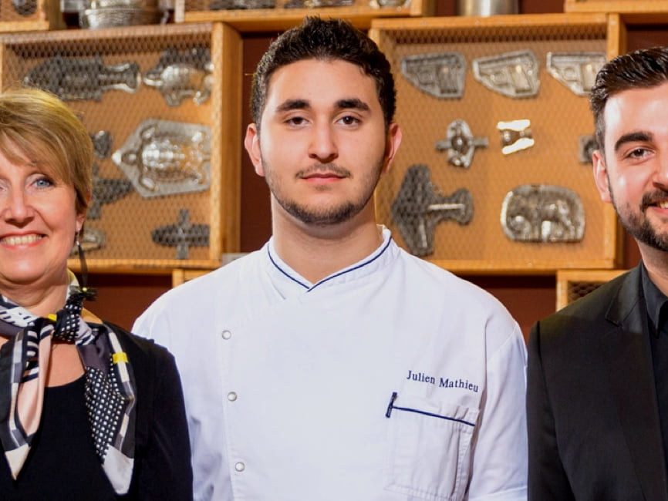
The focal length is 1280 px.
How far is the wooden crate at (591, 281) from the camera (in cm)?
345.7
